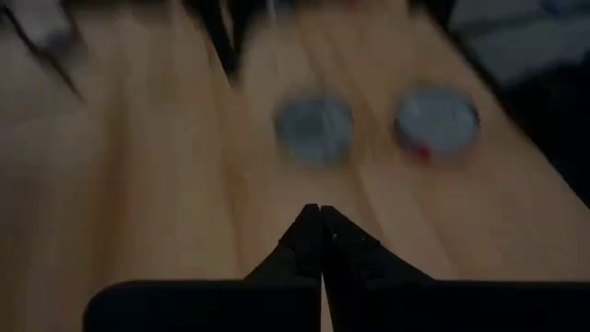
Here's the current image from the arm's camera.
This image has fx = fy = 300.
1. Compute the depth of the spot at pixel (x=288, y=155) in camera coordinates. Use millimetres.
340 mm
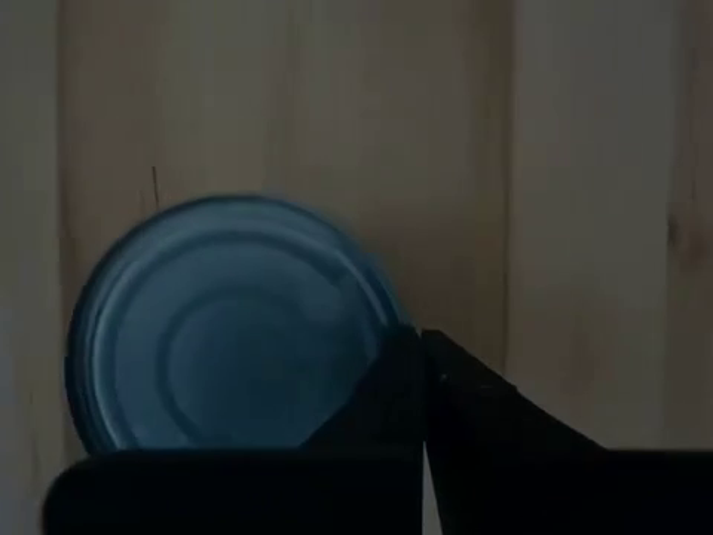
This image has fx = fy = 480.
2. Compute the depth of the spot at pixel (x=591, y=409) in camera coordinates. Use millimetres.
138 mm
